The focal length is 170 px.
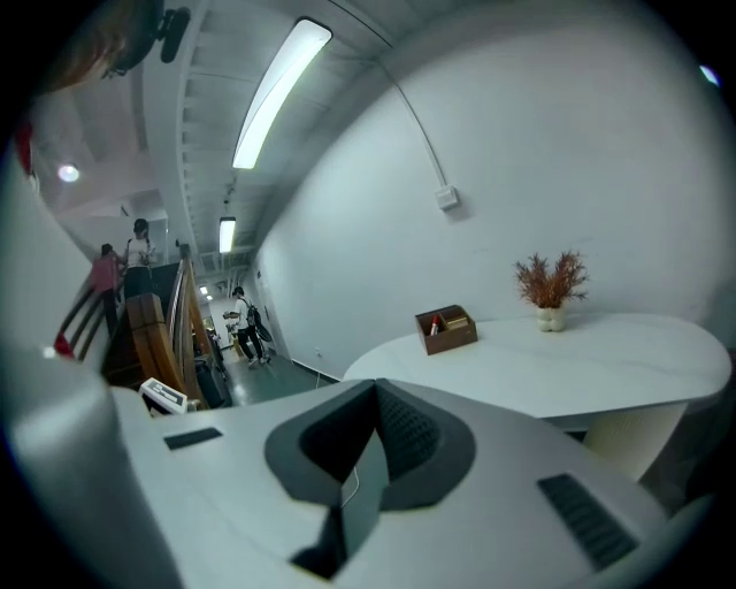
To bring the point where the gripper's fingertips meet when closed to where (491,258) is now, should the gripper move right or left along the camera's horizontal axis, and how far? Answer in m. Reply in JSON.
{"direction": "right", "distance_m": 0.523}

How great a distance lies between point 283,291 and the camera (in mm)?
2346

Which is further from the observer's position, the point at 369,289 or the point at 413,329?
the point at 369,289

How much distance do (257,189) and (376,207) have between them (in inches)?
78.78

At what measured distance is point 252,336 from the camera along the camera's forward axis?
10.786 feet

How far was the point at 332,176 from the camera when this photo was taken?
1197mm

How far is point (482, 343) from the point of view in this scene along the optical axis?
0.547m

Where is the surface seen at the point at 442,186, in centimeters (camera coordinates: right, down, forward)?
(33.1, -49.8, 71.6)

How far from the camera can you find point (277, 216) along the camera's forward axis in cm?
203.9

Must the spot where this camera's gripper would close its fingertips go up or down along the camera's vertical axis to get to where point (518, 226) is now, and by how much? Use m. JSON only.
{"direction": "up", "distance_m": 0.318}

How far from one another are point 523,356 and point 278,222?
8.524 ft

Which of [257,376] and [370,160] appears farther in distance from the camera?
[257,376]

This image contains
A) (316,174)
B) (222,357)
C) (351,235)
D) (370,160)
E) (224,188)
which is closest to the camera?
(370,160)

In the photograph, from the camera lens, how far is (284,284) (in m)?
2.258

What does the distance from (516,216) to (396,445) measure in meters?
0.831

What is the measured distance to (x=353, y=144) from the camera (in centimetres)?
99.8

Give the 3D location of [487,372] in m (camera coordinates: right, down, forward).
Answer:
(0.308, 0.217, 0.391)

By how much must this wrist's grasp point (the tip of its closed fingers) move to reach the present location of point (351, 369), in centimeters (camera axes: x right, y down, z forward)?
(-7.5, 25.3, 53.4)

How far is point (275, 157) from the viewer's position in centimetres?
146.8

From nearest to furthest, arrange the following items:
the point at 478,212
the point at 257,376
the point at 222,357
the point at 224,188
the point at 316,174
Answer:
1. the point at 478,212
2. the point at 316,174
3. the point at 224,188
4. the point at 257,376
5. the point at 222,357

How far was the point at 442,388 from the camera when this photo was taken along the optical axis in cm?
39.6

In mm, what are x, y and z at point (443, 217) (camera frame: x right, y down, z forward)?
(339, -353, 757)

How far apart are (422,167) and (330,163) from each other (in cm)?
83.2

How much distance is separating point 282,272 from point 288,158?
4.736 feet

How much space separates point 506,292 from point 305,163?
193.2cm

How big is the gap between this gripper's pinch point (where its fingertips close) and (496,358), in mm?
517

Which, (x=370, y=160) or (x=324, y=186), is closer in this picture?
(x=370, y=160)
